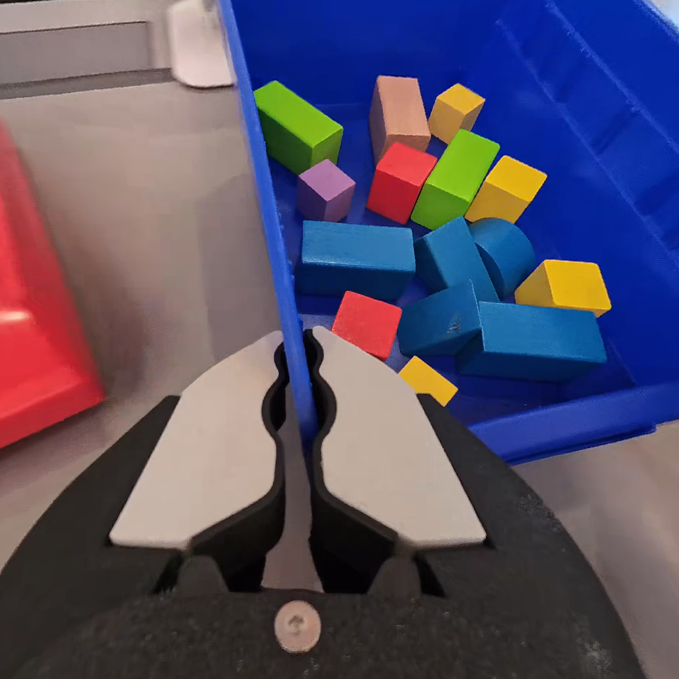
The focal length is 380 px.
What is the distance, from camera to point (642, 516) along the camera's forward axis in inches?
8.76

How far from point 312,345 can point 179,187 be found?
0.260 m

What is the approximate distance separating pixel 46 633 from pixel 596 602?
0.077 metres

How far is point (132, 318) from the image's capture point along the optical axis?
24.6 cm

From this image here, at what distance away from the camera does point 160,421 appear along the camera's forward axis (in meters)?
0.082

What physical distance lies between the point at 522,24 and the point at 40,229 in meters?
0.341

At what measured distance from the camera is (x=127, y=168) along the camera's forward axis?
1.023ft

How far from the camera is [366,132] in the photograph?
293 millimetres

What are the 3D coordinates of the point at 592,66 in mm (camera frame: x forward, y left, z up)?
(236, -136, 149)

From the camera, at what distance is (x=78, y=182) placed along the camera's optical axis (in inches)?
11.78

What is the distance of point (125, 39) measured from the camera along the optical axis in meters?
0.400

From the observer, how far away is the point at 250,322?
10.01 inches

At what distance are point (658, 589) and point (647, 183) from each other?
0.679 ft

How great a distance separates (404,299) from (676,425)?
18.4 centimetres

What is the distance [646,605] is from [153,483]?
0.253m

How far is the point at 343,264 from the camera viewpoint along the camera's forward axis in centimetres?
19.9

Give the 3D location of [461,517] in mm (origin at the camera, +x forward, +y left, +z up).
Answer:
(67, -21, -31)

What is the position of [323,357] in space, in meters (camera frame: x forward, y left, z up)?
(0.110, 0.006, -0.006)
